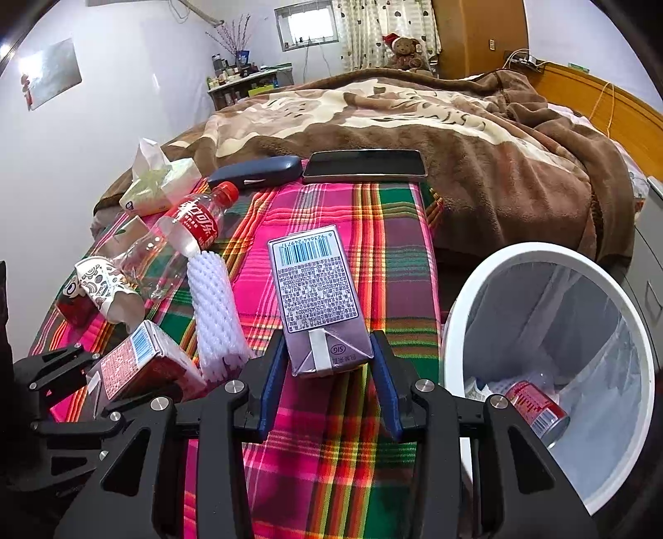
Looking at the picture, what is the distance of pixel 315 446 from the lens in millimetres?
118

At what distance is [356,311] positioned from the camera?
0.363 feet

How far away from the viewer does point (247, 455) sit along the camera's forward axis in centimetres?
11.7

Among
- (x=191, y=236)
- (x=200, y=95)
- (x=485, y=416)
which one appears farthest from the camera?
(x=200, y=95)

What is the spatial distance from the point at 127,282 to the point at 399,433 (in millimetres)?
240

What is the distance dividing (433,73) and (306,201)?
2.436m

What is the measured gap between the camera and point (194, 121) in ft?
5.485

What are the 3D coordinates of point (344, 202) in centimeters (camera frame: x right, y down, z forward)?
(2.1, -7.8, 26.4)

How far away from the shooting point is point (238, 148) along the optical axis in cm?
59.8

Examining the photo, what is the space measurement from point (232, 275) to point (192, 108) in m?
2.237

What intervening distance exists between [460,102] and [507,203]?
0.677 meters

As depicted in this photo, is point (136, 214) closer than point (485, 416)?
No

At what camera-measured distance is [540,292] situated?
0.191 m

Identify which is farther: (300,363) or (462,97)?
(462,97)

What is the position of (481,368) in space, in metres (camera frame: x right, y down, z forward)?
(0.174, 0.103, 0.232)

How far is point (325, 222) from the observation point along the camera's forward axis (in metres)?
0.243

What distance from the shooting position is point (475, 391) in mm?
199

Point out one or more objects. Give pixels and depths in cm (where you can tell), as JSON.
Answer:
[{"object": "phone", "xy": [365, 166], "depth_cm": 29.7}, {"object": "red can", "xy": [535, 406]}, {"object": "purple drink carton", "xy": [315, 286], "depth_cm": 11.6}, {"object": "white bin", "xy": [551, 253]}, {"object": "brown blanket", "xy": [477, 137], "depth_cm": 43.8}]
